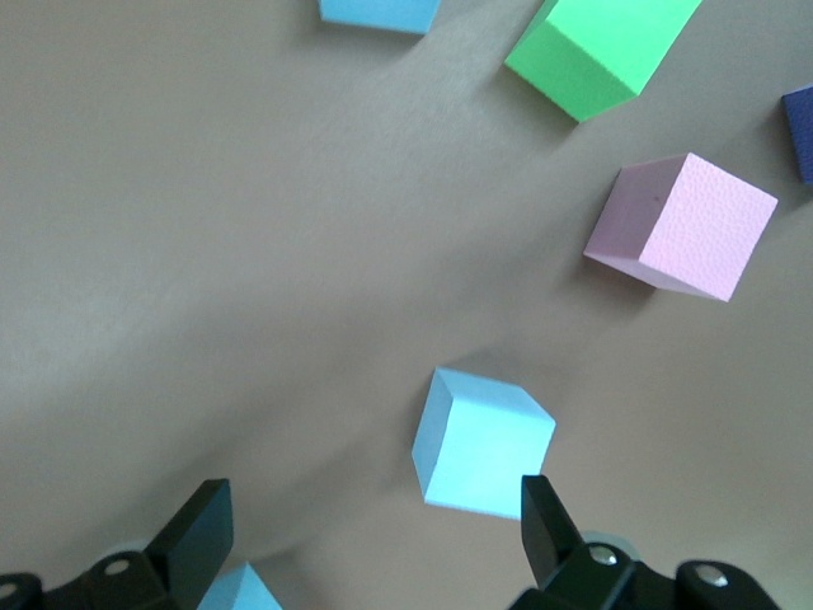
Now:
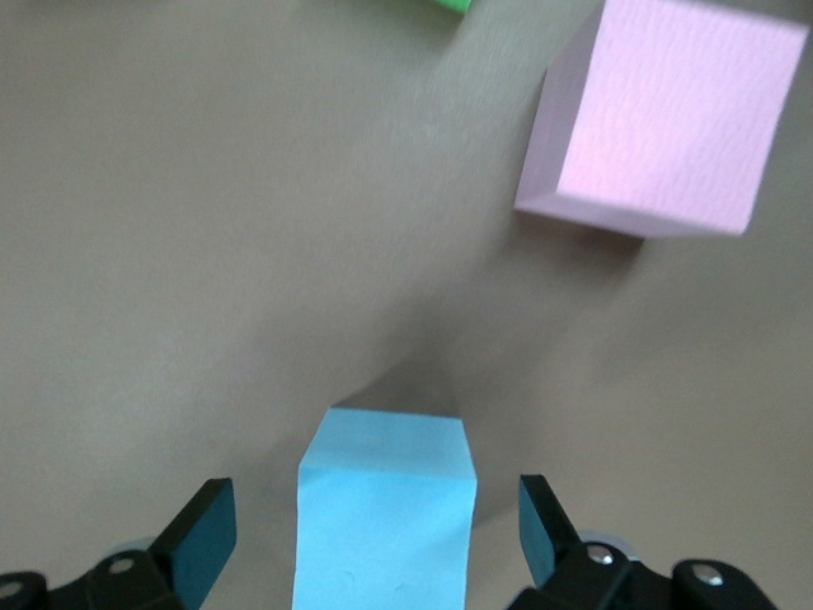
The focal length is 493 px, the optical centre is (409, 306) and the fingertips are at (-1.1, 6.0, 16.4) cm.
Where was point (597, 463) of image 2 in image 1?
[599, 429]
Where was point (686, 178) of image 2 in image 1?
[706, 266]
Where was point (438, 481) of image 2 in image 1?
[530, 419]
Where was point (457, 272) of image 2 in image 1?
[540, 288]
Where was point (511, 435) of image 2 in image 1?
[549, 402]
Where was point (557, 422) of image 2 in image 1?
[579, 398]
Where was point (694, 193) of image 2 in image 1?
[707, 275]
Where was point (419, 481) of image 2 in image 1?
[518, 417]
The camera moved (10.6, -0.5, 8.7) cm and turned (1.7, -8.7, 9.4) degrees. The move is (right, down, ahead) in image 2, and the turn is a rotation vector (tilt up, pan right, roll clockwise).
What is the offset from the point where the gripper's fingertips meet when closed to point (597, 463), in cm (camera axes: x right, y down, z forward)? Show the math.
Match in image 1: (599, 429)
Lens distortion: small
Without the rotation = (599, 429) rotated by (-1.7, 8.7, -9.4) degrees = (714, 413)
Parallax in x = 714 - 597 = 117 px
Pixels from centre = 714 - 409 = 305 px
Depth = (focal length * move right - pixels from centre * move ahead) / parallax = (493 * 10.6 - 305 * 8.7) / 117 = (5225.8 - 2653.5) / 117 = 2572.3 / 117 = 22.0 cm
Right of the camera = (x - centre x) * depth / focal length = (597 - 409) * 22.0 / 493 = 8.4 cm
Down from the camera = (y - centre y) * depth / focal length = (463 - 306) * 22.0 / 493 = 7.0 cm
From the fingertips = (right, down, depth) - fingertips = (8.4, 7.0, 22.0) - (-1.1, 6.0, 16.4) = (9.5, 1.0, 5.6) cm
Is that point where the fingertips would close? no
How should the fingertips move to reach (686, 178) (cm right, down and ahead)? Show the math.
Match in image 1: (706, 266)
Lens distortion: small
Without the rotation = (706, 266) rotated by (-1.7, 8.7, -9.4) degrees = (806, 217)
Parallax in x = 806 - 686 = 120 px
Pixels from centre = 806 - 409 = 397 px
Depth = (focal length * move right - pixels from centre * move ahead) / parallax = (493 * 10.6 - 397 * 8.7) / 120 = (5225.8 - 3453.9) / 120 = 1771.9 / 120 = 14.8 cm
Right of the camera = (x - centre x) * depth / focal length = (686 - 409) * 14.8 / 493 = 8.3 cm
Down from the camera = (y - centre y) * depth / focal length = (178 - 306) * 14.8 / 493 = -3.8 cm
From the fingertips = (right, down, depth) - fingertips = (8.3, -3.8, 14.8) - (-1.1, 6.0, 16.4) = (9.4, -9.8, -1.6) cm
Is that point where the fingertips would close? no
